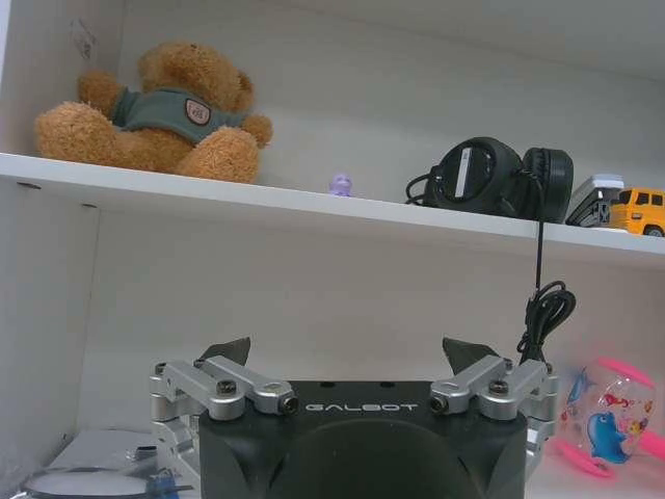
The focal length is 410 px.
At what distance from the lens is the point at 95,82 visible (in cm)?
46.3

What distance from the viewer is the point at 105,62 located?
1.733ft

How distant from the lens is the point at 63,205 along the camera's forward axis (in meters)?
0.458

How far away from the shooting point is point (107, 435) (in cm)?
53.3

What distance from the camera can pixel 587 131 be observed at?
698mm

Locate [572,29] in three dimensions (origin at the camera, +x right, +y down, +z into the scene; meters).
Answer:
(0.368, -0.337, 0.606)

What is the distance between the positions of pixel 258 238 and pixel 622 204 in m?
0.523

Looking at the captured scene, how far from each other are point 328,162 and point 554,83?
42.0 cm

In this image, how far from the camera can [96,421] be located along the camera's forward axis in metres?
0.556

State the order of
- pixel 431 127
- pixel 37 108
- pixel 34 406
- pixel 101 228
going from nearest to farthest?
pixel 37 108 < pixel 34 406 < pixel 101 228 < pixel 431 127

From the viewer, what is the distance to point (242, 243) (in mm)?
595

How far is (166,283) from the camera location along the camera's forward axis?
0.577 m

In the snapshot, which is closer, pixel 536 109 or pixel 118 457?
pixel 118 457

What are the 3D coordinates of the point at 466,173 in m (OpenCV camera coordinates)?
(0.156, -0.090, 0.455)

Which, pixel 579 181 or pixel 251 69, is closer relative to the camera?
pixel 251 69

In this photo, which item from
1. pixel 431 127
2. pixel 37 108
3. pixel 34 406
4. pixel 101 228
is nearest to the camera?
pixel 37 108

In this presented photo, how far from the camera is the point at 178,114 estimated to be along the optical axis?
0.463 m

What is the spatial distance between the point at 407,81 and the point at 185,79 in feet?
1.124

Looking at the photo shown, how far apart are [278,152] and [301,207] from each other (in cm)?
26.2

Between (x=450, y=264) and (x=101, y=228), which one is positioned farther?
(x=450, y=264)

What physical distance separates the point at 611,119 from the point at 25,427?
96.1 cm

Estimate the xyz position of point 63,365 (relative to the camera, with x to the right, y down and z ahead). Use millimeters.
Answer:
(-328, 140, 502)

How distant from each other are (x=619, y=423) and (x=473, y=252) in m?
0.322
